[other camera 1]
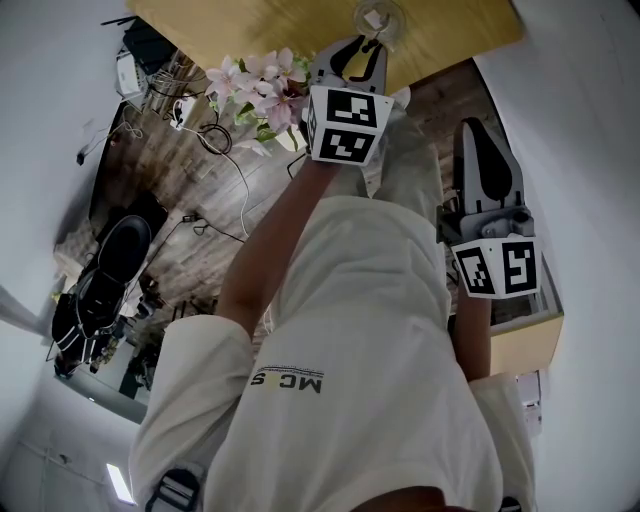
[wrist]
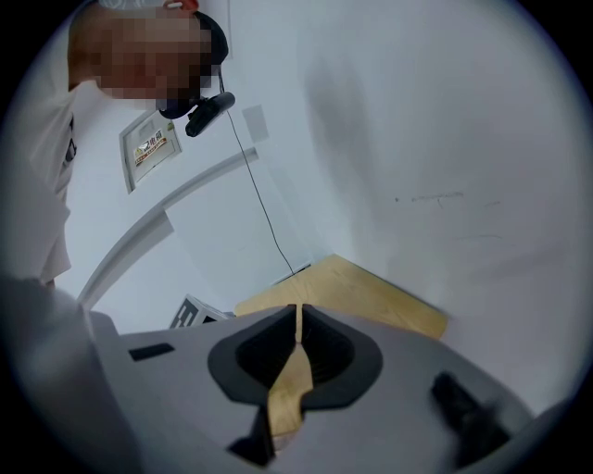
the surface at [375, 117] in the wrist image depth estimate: 19.0 cm
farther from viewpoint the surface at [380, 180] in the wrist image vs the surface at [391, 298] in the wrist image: the surface at [391, 298] in the wrist image
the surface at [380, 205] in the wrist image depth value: 30.5 cm
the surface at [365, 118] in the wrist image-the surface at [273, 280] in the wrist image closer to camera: the surface at [365, 118] in the wrist image
